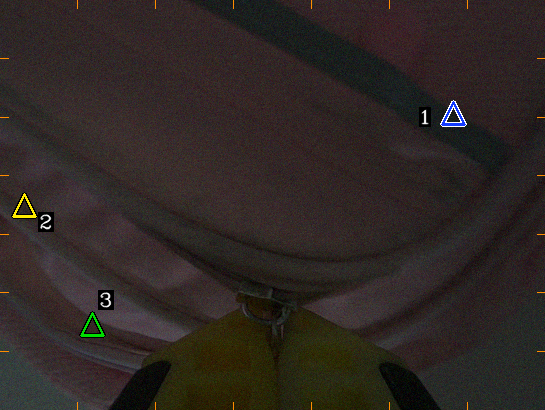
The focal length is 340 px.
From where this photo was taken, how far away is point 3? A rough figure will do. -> Around 15 centimetres
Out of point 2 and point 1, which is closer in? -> Point 1
